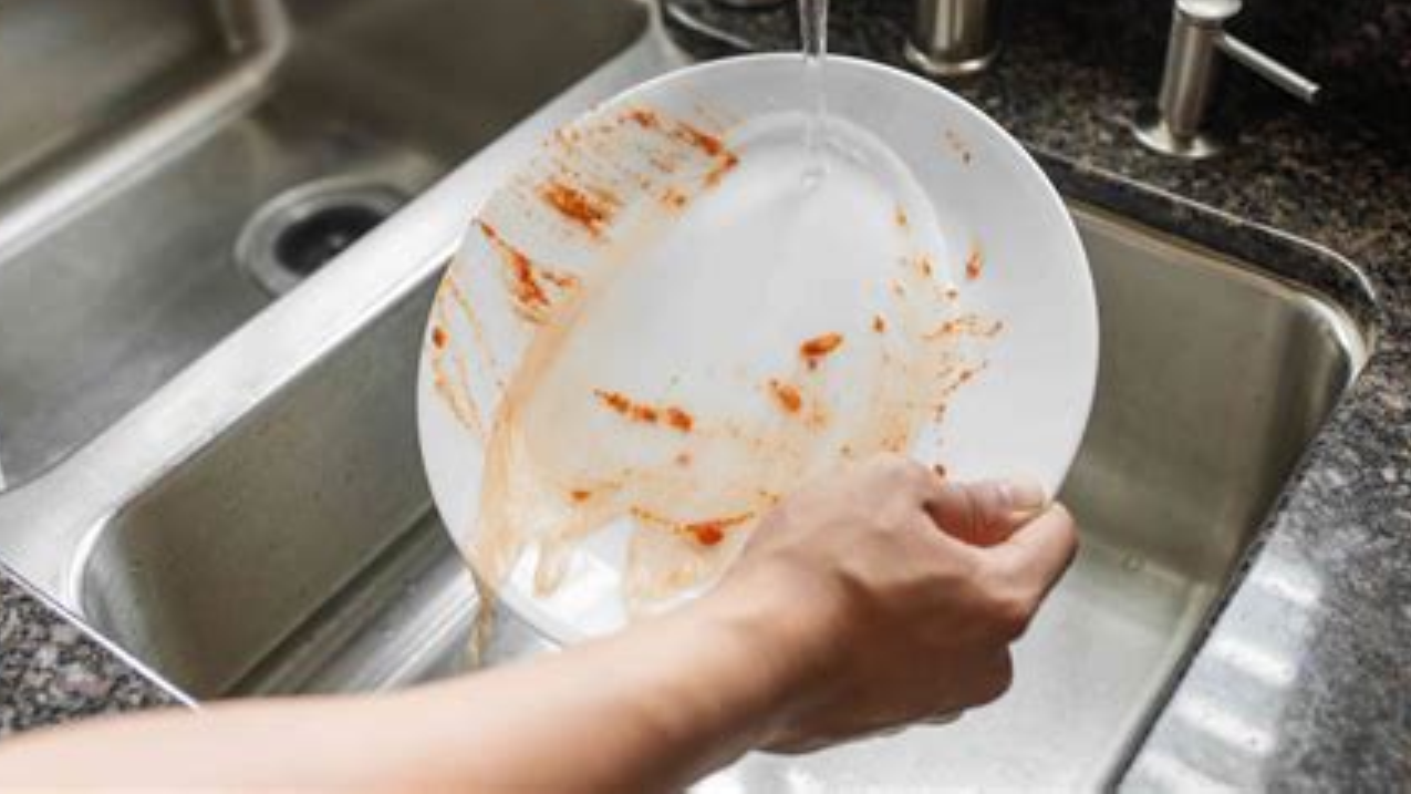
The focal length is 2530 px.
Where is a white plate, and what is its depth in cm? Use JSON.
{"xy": [738, 327], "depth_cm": 99.3}
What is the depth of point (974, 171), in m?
0.984
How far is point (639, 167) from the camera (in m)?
1.020
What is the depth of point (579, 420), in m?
0.977
